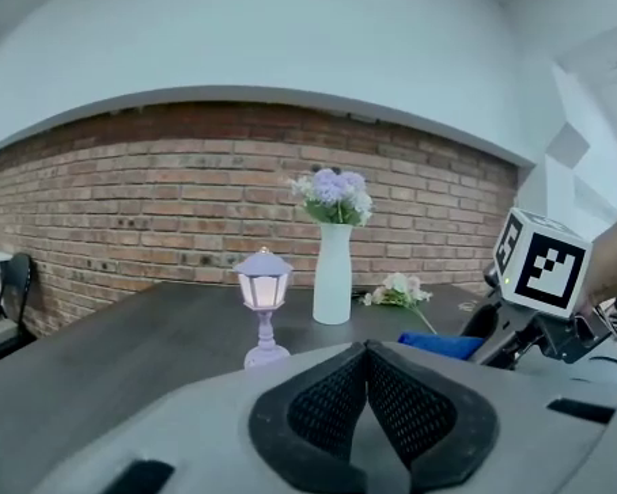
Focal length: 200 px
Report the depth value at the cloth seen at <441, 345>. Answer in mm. 175 mm
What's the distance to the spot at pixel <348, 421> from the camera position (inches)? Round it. 3 in
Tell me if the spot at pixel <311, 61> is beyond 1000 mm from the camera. No
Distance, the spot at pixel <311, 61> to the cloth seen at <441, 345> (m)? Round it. 0.85 m
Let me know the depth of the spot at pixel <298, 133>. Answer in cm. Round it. 72 cm
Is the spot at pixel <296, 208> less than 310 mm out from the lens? No
